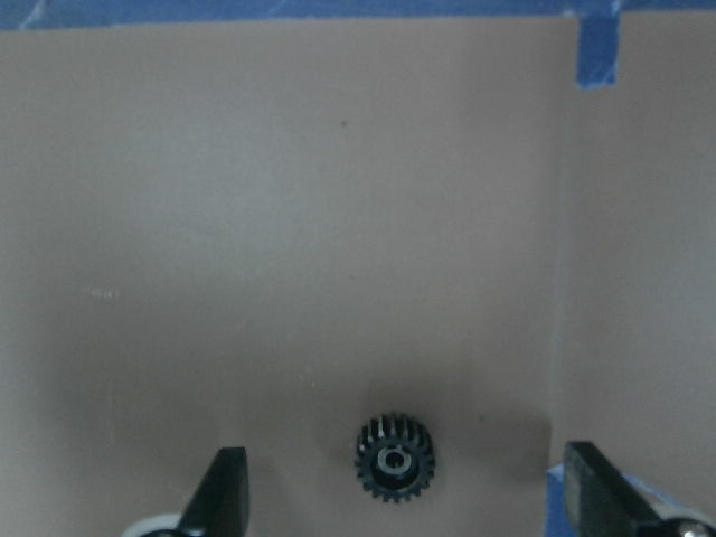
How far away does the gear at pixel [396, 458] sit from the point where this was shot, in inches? 5.7
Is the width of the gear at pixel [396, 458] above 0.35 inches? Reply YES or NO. YES
